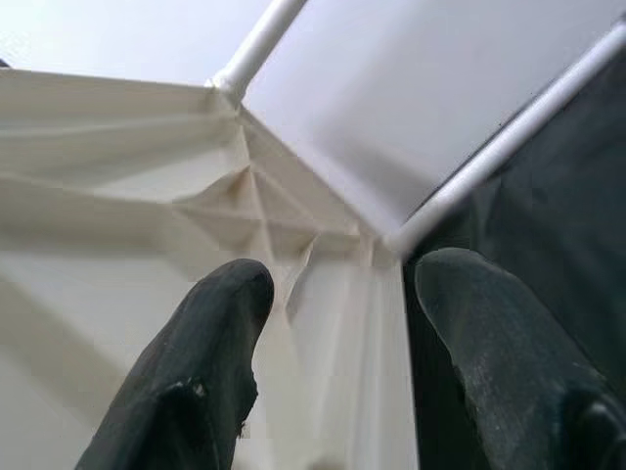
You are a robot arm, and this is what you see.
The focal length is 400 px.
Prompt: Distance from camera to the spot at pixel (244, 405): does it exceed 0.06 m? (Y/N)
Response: Y.

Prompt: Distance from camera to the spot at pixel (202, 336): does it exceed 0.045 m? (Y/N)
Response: Y.

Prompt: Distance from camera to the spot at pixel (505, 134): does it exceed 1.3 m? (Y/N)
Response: N.

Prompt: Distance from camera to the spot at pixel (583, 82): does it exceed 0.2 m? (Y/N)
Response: Y.

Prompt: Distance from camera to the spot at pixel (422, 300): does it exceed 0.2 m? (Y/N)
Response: N.

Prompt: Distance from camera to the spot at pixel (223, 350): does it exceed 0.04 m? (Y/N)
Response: Y.

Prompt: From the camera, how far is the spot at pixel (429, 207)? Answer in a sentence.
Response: In this image, the depth of the spot at pixel (429, 207) is roughly 0.55 m.

